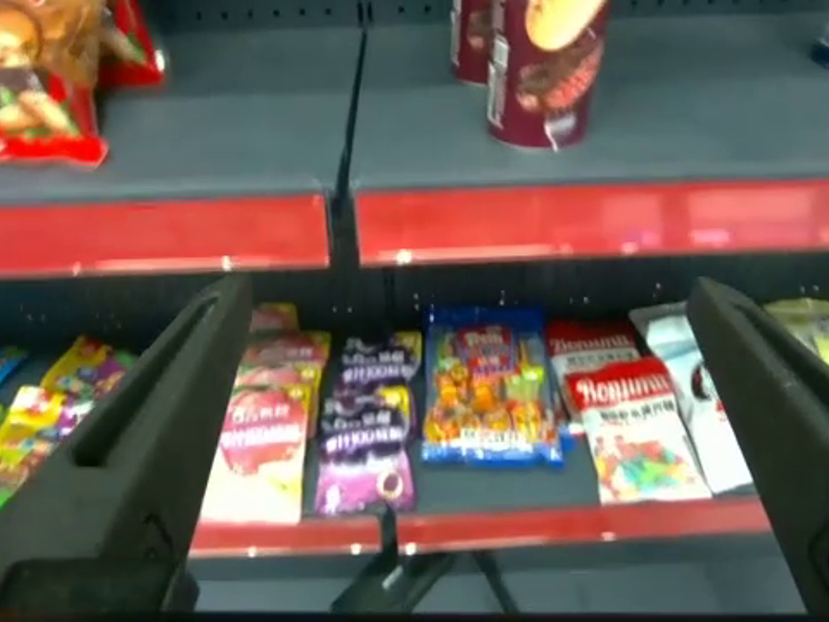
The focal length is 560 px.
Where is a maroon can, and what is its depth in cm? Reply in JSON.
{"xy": [548, 31], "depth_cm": 30.6}
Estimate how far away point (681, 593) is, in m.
0.946
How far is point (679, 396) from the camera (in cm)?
68.3
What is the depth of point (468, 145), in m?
0.358
